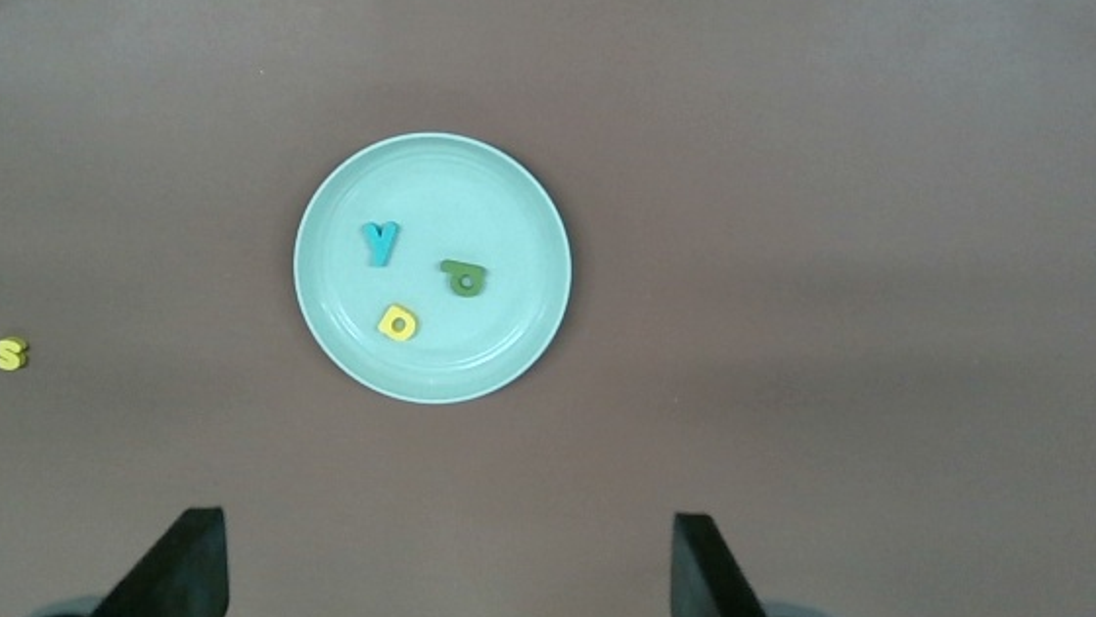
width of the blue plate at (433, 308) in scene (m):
0.198
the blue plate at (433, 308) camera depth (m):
0.569
